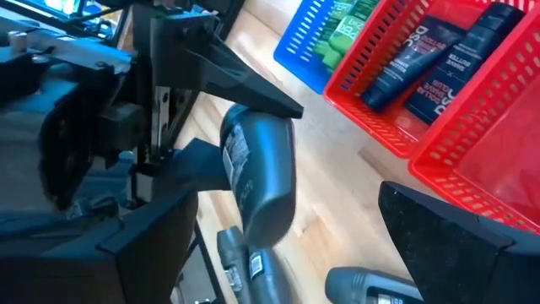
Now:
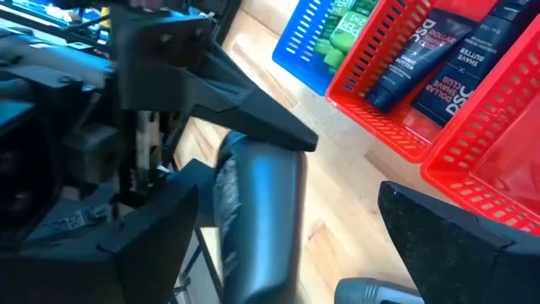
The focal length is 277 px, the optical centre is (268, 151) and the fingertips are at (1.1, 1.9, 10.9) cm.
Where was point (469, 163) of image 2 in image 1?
[454, 160]
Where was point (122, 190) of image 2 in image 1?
[139, 162]
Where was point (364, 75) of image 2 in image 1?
[360, 76]
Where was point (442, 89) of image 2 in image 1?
[432, 91]
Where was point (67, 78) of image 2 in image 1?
[102, 63]
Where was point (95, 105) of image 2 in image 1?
[122, 86]
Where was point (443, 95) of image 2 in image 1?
[432, 96]
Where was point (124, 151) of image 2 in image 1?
[144, 126]
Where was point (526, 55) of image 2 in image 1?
[506, 62]
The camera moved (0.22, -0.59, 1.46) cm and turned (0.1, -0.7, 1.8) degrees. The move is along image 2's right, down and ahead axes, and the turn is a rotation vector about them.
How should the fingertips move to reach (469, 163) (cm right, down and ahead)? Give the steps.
In image 1: (454, 160)
Lens distortion: small
With the camera's turn undone = (454, 160) rotated by (-0.1, 0.7, -1.8) degrees = (459, 155)
Disparity in x = 459 - 469 = -10 px
Pixels from centre = 459 - 268 = 191 px
Depth = (focal length × move right - pixels from centre × move ahead) / disparity = (277 × 0.22 - 191 × 1.46) / (-10) = (60.94 - 278.86) / (-10) = -217.92 / (-10) = 21.8 cm
Right of the camera ≈ 16.1 cm
Down from the camera ≈ 0.9 cm
From the fingertips = (right, down, depth) - fingertips = (16.1, 0.9, 21.8) - (1.1, 1.9, 10.9) = (15.0, -1.0, 10.9) cm
Would the fingertips close on that exact spot? no
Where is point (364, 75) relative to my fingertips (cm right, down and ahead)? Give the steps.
In image 1: (360, 76)
Lens distortion: small
With the camera's turn undone = (360, 76) rotated by (-0.1, 0.7, -1.8) degrees = (361, 73)
Disparity in x = 361 - 364 = -3 px, too small to triangulate
Depth ≈ 26.9 cm
Right of the camera = (x - centre x) × depth / focal length = (364 - 268) × 26.9 / 277 = 9.3 cm
Down from the camera = (y - centre y) × depth / focal length = (75 - 151) × 26.9 / 277 = -7.4 cm
From the fingertips = (right, down, depth) - fingertips = (9.3, -7.4, 26.9) - (1.1, 1.9, 10.9) = (8.2, -9.3, 16.0) cm
Would the fingertips close on that exact spot? no
